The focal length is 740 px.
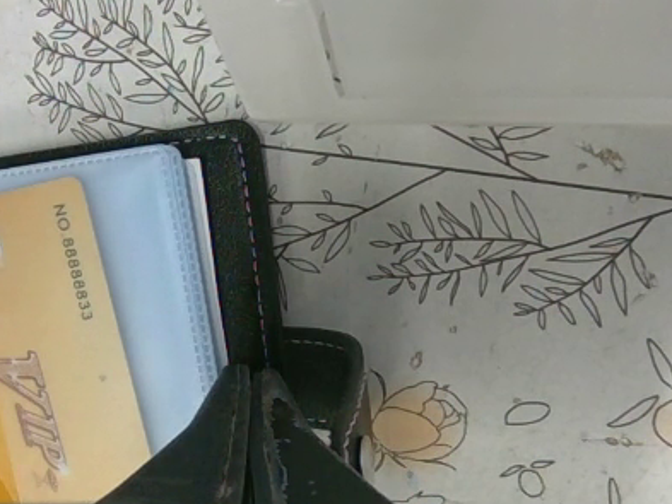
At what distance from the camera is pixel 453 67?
99 millimetres

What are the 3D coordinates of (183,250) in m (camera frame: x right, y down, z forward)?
(-0.030, 0.000, 0.144)

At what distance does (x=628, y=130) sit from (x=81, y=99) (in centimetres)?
10.6

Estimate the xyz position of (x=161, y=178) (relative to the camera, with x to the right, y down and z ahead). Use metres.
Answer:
(-0.034, -0.014, 0.143)

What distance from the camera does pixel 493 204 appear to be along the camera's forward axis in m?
0.14

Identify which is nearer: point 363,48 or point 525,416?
point 363,48

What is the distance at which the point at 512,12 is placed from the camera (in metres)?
0.09

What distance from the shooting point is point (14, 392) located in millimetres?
158

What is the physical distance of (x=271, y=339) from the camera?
0.479 feet

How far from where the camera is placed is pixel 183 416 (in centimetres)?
15.0

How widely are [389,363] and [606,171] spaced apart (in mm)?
52

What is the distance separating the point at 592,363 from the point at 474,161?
42mm

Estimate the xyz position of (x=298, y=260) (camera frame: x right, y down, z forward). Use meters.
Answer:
(-0.008, 0.002, 0.147)

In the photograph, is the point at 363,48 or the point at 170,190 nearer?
the point at 363,48

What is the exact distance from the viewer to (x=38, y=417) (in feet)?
0.52

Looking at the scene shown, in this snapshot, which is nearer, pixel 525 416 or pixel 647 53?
pixel 647 53

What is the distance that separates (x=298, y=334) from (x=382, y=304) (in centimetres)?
1.8

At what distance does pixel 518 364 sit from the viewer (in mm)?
139

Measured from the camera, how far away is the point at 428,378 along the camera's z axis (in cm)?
14.4

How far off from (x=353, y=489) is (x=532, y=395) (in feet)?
0.21
